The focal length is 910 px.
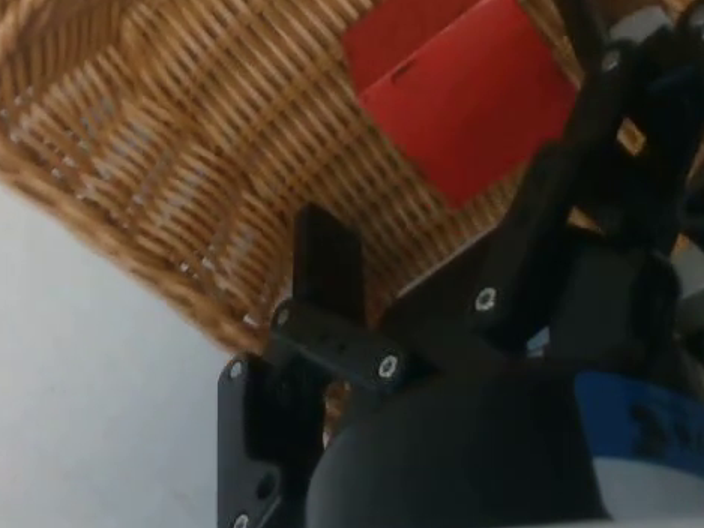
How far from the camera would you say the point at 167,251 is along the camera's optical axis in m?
0.298

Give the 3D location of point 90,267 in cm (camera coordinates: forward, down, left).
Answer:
(36.2, 0.1, 10.4)

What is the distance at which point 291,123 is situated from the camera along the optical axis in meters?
0.313

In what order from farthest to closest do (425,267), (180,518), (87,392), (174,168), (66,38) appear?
(180,518) → (87,392) → (425,267) → (174,168) → (66,38)

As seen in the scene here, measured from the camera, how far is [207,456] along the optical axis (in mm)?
430

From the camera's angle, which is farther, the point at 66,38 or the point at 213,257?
the point at 213,257

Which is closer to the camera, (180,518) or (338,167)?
(338,167)

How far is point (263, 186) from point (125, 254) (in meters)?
0.062

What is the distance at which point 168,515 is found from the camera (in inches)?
17.81

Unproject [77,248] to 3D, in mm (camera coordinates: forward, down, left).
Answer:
(356, -6, 107)

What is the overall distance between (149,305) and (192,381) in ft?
0.150

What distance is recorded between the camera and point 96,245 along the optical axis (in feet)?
0.923

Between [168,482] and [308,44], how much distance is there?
238 mm

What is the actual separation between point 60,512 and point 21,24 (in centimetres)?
27.9

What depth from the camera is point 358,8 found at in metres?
0.290

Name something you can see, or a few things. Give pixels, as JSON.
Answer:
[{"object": "cube", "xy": [463, 93]}]

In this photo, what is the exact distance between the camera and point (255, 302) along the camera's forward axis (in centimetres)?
31.7

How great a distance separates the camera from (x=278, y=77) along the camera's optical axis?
11.94 inches
